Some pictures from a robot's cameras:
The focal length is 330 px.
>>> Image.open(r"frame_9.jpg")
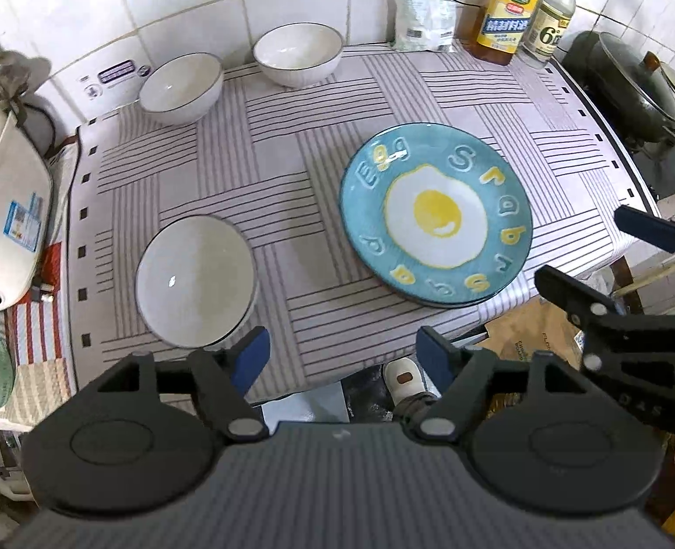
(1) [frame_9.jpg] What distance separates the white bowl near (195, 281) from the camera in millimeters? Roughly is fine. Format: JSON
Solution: {"value_mm": 297}
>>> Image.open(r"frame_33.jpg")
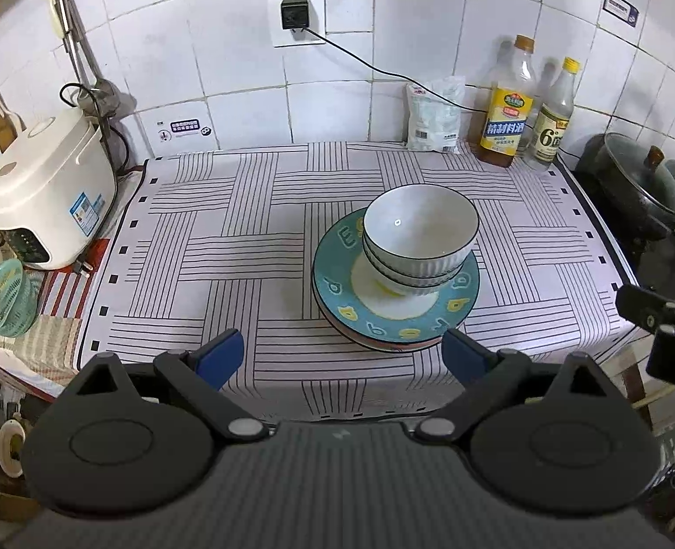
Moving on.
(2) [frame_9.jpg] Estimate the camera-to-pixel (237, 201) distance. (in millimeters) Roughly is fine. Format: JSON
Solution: {"value_mm": 335}
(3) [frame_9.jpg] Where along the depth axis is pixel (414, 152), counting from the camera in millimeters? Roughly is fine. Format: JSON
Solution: {"value_mm": 336}
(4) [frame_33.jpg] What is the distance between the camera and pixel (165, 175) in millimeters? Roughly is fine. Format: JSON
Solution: {"value_mm": 560}
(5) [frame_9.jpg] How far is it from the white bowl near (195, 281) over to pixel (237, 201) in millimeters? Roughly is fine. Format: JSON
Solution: {"value_mm": 97}
